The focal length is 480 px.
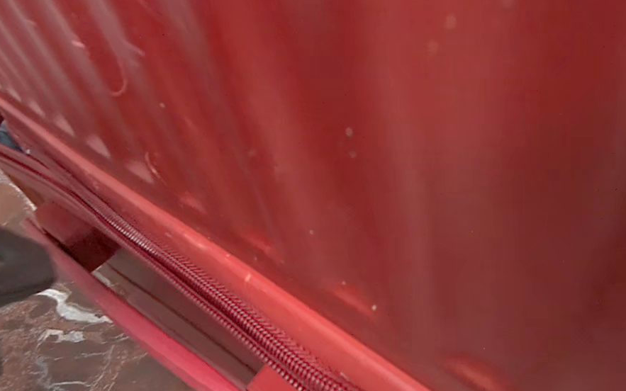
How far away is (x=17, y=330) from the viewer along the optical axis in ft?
1.163

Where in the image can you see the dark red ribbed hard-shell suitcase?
(495, 108)

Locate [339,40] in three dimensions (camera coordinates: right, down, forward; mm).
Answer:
(3, -15, 55)

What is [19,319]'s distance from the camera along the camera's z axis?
362mm

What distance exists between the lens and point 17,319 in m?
0.361

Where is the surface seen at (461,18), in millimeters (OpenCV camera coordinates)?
(14, -15, 46)

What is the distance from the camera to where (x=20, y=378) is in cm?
32.2

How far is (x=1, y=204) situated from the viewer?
0.478 m

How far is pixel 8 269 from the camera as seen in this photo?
0.164 meters

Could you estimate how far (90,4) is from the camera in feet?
0.285

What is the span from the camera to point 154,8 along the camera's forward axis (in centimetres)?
7.3
